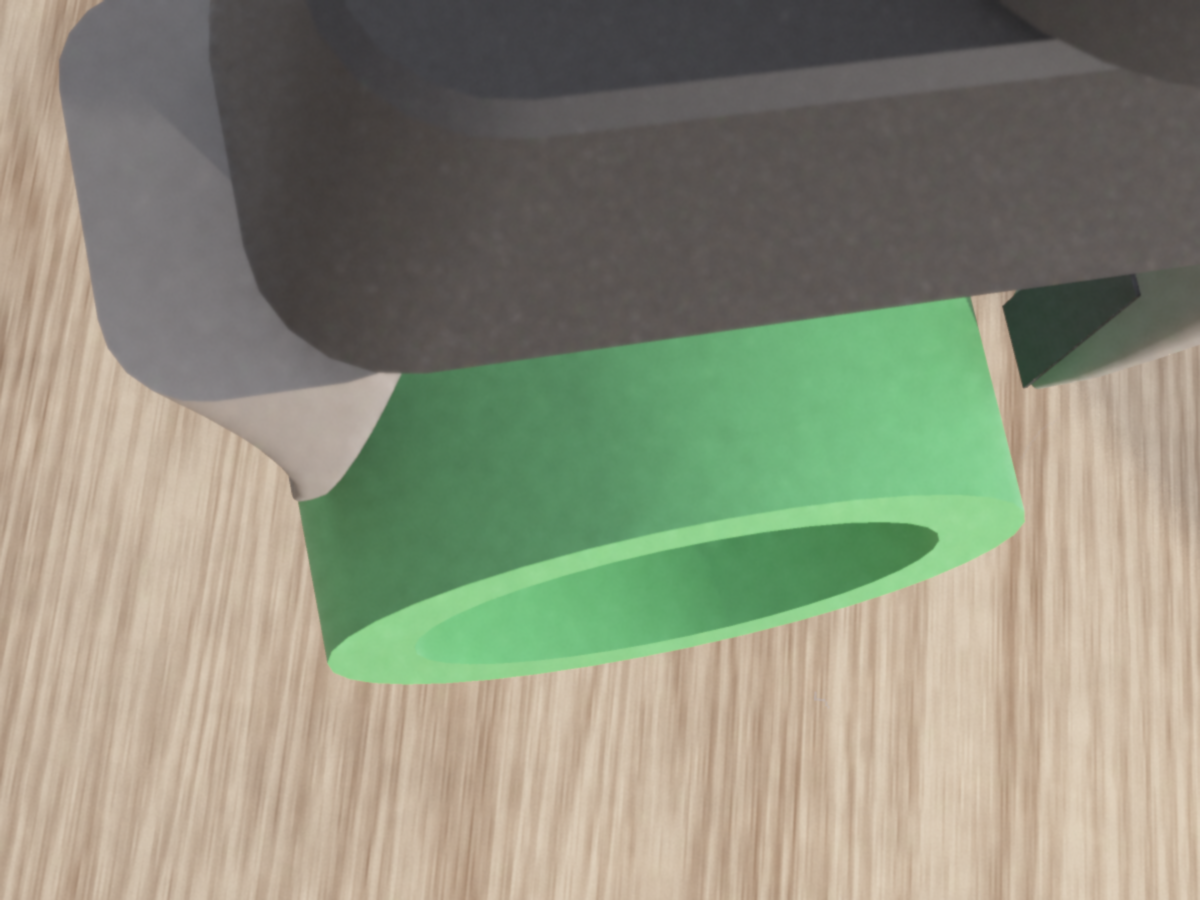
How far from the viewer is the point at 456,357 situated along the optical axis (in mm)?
221

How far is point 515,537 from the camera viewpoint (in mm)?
315

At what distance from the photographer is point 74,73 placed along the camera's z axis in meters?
0.234

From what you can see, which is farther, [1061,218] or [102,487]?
[102,487]

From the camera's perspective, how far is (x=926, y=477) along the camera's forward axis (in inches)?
12.77

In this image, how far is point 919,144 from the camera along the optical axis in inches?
7.52

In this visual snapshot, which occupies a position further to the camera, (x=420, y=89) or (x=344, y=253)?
(x=344, y=253)

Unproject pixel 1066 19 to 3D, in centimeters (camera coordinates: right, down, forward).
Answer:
(3.2, -3.0, 17.5)

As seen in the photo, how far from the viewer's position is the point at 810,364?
12.60 inches

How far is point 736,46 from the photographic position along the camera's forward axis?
17.6cm

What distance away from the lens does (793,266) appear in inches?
8.48

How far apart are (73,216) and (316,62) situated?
585 millimetres

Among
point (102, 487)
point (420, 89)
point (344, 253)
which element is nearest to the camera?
point (420, 89)

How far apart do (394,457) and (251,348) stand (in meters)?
0.098

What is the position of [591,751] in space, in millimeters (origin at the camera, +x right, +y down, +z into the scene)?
(-2, 83, 692)

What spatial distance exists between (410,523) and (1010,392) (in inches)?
17.78

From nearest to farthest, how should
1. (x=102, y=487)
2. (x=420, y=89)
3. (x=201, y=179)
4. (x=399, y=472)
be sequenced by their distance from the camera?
(x=420, y=89), (x=201, y=179), (x=399, y=472), (x=102, y=487)

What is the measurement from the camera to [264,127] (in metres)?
0.199

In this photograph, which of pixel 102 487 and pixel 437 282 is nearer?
pixel 437 282

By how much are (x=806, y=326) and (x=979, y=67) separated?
142 millimetres

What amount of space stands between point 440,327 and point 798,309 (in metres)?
0.036

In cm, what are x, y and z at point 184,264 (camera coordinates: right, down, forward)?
(-3.8, -1.7, 23.1)

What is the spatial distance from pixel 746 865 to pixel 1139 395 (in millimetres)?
191
